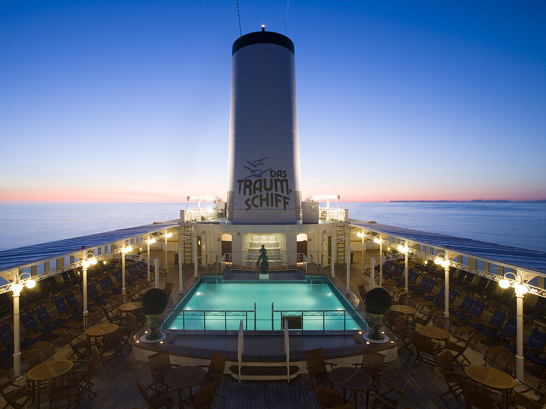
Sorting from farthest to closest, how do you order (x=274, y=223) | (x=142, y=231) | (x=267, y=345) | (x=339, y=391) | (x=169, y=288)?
1. (x=274, y=223)
2. (x=142, y=231)
3. (x=169, y=288)
4. (x=267, y=345)
5. (x=339, y=391)

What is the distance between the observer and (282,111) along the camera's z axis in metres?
19.7

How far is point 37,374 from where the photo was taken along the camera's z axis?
219 inches

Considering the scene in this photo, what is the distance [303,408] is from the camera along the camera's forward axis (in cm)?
580

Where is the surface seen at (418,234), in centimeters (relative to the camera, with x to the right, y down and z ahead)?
(695, 143, 1469)

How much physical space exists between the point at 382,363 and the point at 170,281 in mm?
11579

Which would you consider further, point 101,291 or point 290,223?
point 290,223

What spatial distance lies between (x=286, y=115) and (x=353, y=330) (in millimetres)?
14742

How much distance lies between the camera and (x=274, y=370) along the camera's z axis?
6706 millimetres

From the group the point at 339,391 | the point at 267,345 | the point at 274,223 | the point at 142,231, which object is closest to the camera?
the point at 339,391

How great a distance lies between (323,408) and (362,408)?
956 mm

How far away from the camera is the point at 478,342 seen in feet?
28.4

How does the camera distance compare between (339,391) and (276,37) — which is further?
(276,37)

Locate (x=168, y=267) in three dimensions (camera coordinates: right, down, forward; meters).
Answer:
(-6.57, 3.94, 18.58)

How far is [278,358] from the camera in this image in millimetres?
6862

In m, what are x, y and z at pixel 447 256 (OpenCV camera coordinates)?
(5.35, 1.59, 9.44)

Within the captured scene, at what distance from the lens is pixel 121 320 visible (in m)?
9.33

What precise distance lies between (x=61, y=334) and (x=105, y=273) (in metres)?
7.90

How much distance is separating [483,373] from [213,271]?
43.2ft

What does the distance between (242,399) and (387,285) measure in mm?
10004

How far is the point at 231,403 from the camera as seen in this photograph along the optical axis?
5903 millimetres

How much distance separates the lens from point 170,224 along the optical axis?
21813 mm

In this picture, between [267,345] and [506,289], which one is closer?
[267,345]
